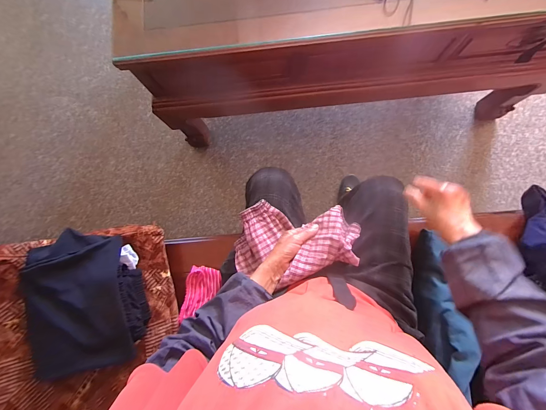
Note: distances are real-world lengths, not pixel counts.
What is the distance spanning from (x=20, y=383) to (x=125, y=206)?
669mm

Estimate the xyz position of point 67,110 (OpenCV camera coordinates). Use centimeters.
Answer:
(-98.9, -45.4, 122.6)

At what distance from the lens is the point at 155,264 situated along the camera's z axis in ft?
1.960

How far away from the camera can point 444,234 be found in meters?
0.408

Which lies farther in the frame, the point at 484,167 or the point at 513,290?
the point at 484,167

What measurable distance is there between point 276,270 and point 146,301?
1.048 ft

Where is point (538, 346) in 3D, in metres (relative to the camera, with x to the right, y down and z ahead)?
(0.301, 0.161, 0.289)

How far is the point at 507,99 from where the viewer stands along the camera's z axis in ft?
3.105

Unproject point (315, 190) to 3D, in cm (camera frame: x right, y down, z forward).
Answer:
(17.7, -6.2, 107.3)

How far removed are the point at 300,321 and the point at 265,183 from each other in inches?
13.54

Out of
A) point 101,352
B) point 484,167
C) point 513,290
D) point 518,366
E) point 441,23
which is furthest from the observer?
point 484,167

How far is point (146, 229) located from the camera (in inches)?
23.33

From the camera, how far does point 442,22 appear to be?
0.589 m

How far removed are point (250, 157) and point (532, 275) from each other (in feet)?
3.071

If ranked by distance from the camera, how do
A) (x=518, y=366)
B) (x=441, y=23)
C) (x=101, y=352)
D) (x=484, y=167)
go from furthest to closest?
1. (x=484, y=167)
2. (x=441, y=23)
3. (x=101, y=352)
4. (x=518, y=366)

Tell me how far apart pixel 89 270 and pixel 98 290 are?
0.152 feet

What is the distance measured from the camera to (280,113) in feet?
3.707

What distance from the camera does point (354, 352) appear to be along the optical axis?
252 mm

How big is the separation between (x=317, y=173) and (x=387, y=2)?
58.8 cm

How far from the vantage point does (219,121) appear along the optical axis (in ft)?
3.648

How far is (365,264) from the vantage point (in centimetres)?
53.0

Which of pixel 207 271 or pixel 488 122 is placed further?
pixel 488 122

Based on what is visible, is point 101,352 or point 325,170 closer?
point 101,352
